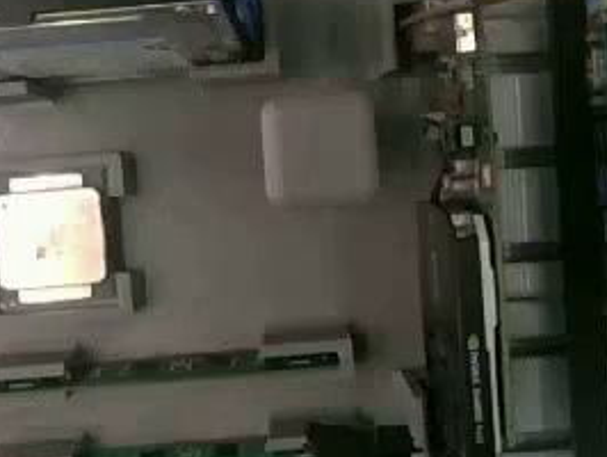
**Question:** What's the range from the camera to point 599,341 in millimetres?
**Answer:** 366

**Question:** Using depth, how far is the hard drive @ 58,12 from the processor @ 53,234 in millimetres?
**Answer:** 153

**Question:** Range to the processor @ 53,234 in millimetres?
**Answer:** 355

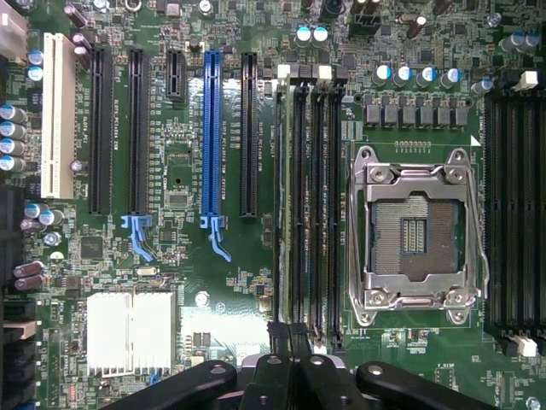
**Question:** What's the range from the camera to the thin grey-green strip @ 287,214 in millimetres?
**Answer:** 189

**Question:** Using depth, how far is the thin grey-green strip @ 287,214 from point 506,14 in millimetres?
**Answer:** 181

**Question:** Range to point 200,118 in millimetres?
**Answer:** 192

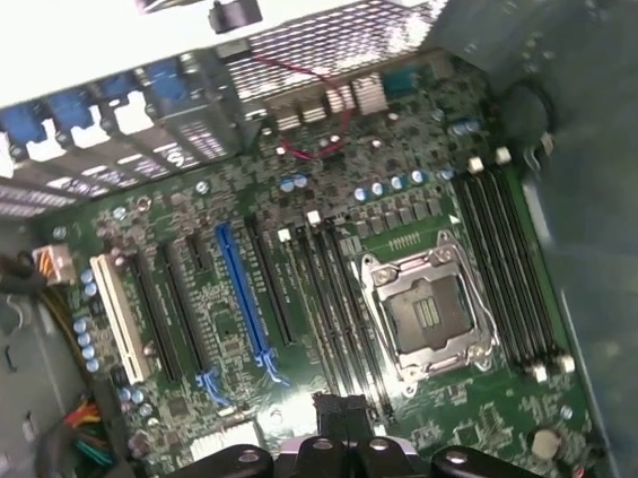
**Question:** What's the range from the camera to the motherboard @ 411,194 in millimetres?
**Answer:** 312

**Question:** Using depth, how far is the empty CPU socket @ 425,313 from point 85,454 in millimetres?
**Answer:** 235

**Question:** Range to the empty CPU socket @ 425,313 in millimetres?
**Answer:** 309

